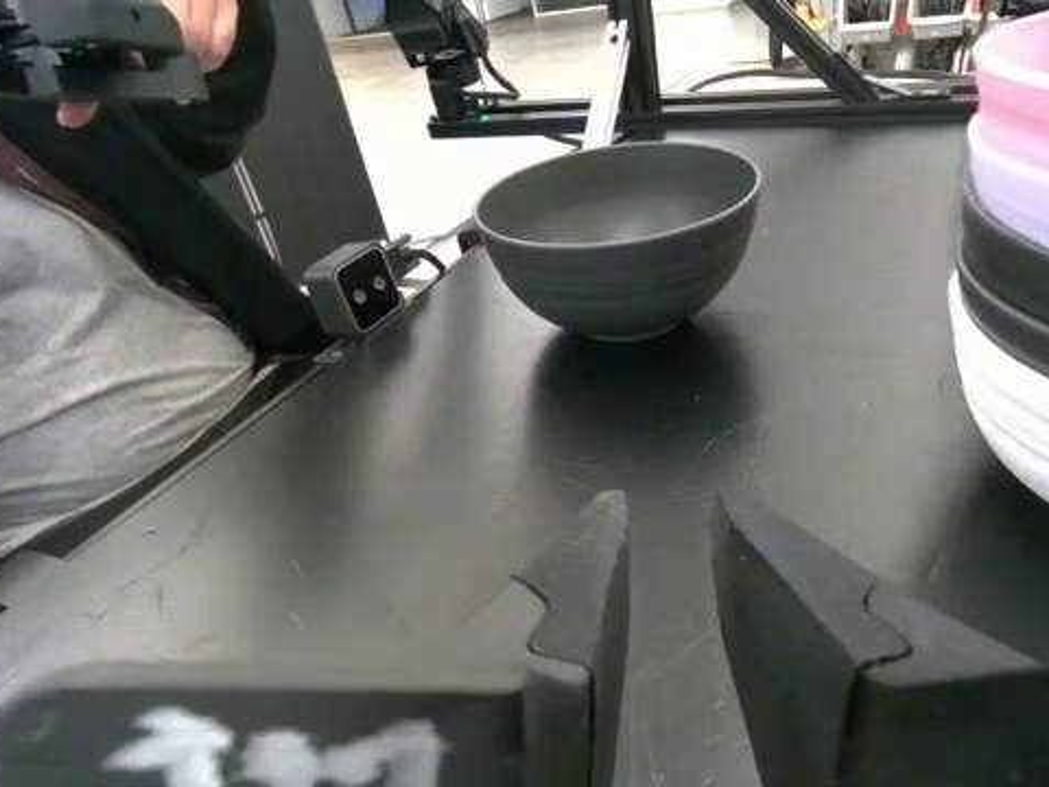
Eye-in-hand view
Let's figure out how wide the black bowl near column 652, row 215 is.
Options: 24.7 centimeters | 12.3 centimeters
12.3 centimeters
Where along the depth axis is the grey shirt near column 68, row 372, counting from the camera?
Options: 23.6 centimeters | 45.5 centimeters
45.5 centimeters
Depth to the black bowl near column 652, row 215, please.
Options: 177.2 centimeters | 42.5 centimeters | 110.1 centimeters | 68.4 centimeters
42.5 centimeters
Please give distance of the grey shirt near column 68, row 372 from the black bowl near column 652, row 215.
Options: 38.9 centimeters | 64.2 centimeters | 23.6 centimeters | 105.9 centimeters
38.9 centimeters
